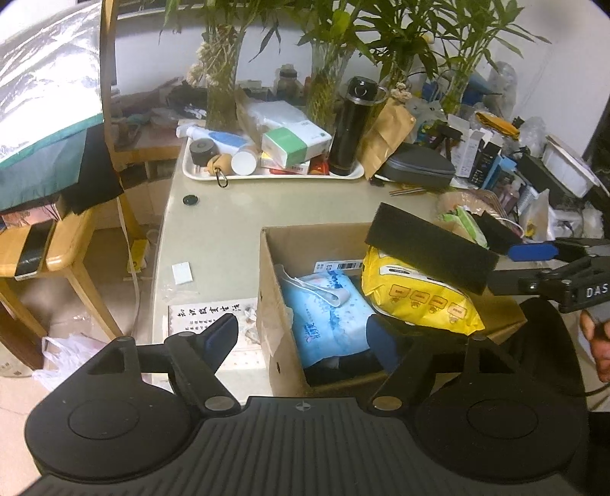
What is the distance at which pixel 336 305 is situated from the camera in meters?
0.248

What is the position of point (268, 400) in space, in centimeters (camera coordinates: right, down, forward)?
(-0.8, 3.6, 6.2)

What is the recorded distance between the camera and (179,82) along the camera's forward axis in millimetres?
911

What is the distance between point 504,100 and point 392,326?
1.634 metres

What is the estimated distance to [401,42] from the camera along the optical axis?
55.0cm

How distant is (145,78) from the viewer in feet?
2.933

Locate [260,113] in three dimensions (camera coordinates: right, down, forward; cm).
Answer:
(-10.6, -35.4, 64.7)

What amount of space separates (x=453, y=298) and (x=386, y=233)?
0.310 ft

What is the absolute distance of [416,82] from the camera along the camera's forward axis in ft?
3.548

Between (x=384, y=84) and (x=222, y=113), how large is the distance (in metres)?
0.462

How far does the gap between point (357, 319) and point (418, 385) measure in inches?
6.60

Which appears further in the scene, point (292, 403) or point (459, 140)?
point (459, 140)

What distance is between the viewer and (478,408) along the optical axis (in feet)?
0.166

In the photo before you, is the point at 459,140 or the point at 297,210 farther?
the point at 459,140

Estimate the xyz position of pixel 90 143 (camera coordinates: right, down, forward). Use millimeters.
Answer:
(-450, -234, 442)

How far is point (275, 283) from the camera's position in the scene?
224 mm

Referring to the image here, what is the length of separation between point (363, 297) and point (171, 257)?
12.80 inches

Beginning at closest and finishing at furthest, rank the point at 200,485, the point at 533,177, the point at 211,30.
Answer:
the point at 200,485, the point at 211,30, the point at 533,177

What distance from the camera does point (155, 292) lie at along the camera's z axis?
1.259ft

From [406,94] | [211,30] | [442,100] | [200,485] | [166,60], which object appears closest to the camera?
[200,485]

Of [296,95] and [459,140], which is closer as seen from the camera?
[459,140]

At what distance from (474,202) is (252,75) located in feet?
3.155

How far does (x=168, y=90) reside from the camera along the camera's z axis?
88.4cm
